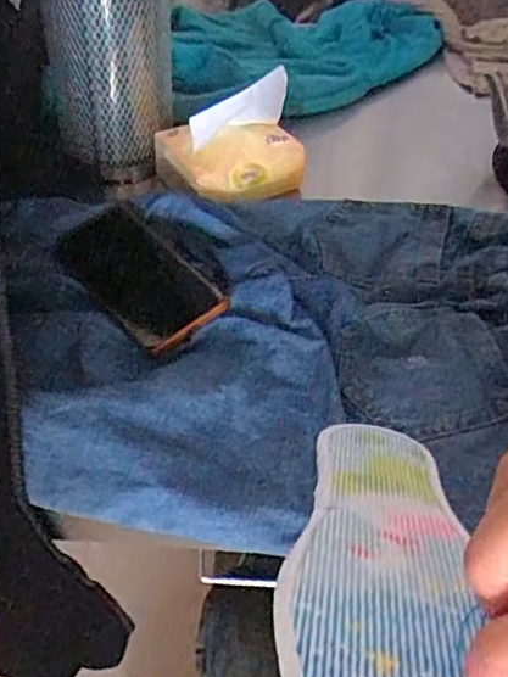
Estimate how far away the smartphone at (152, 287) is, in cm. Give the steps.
Edges: (83, 221), (194, 334)
Physical size across the view ≈ 12.9 cm
Size in pixels = √((194 - 83)² + (334 - 221)²) = 158 px
Focal length ≈ 720 px
Depth = focal length × physical size / size in pixels = 720 × 12.9 / 158 = 58.8 cm
